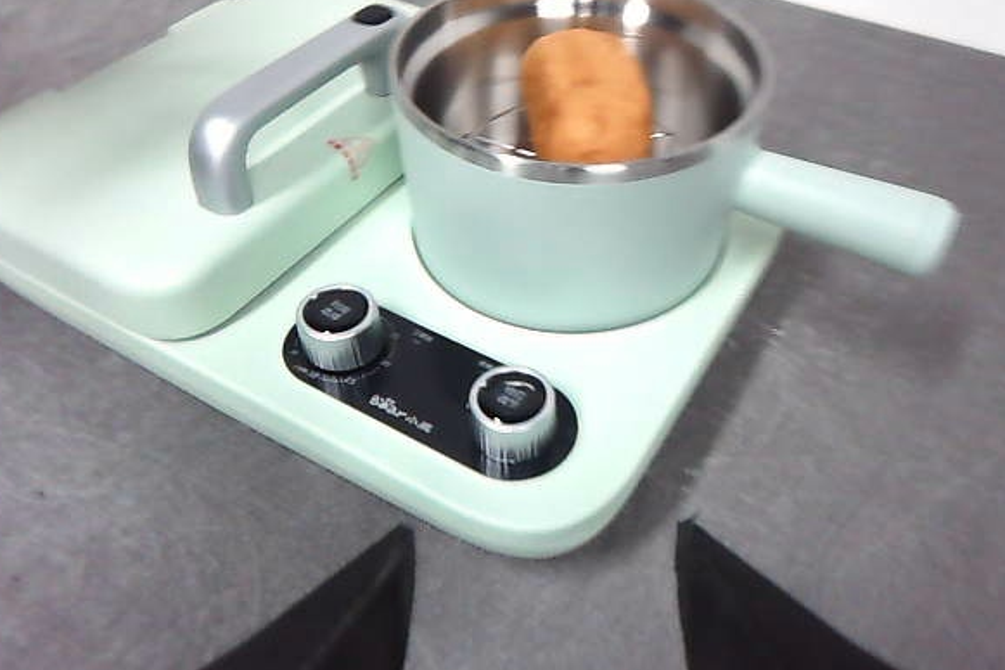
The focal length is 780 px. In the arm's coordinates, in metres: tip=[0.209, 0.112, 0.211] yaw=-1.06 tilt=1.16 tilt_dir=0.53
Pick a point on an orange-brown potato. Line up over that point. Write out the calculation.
Orange-brown potato: at (587, 96)
Spot straight below the gripper: below the image
Gap right in the image ≈ 0.016 m
Gap up in the image ≈ 0.237 m
Image right, in the arm's axes = (cos(yaw), sin(yaw)) = (cos(-1.06), sin(-1.06)) = (0.489, -0.872)
Image up, in the arm's axes = (-sin(yaw), cos(yaw)) = (0.872, 0.489)
Move = gap right × image right + gap up × image up = 0.016 × (0.489, -0.872) + 0.237 × (0.872, 0.489) = (0.214, 0.102) m
Target = tip + move = (0.209, 0.112) + (0.214, 0.102) = (0.423, 0.214) m
Distance to move = √(0.214² + 0.102²) = 0.237 m
Lined up already (within 0.02 m)? 0.237 ≥ 0.02, so no
